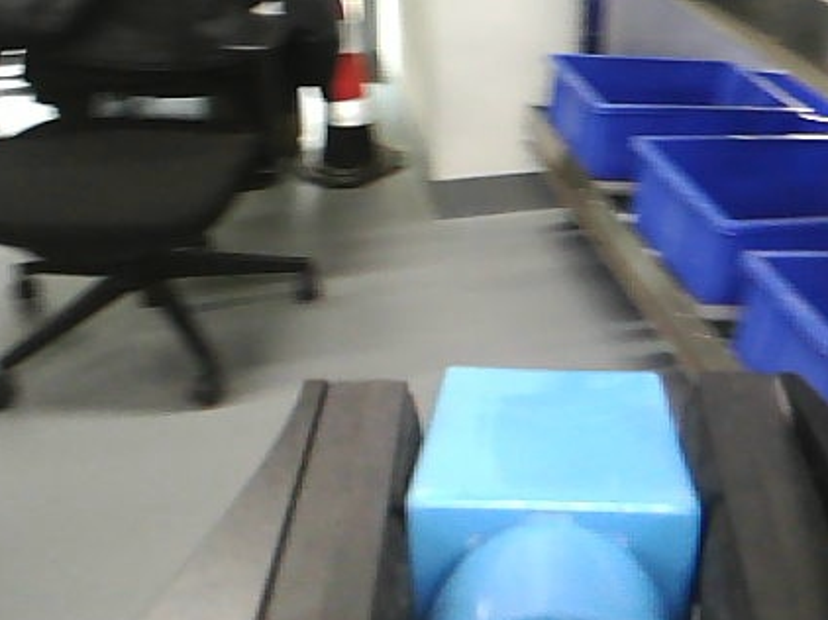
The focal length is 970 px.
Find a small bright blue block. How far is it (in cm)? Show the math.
Location: (579, 444)
Edge pixels: (409, 490), (695, 497)
Span in pixels = √((695 − 409)² + (497 − 490)²) = 286 px
True span ≈ 2.9 cm
Distance = focal length × true span ÷ span in pixels = 970 × 2.9 ÷ 286 = 9.8 cm
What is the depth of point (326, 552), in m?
0.086
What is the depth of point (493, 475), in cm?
10.2
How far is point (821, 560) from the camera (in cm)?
8.6
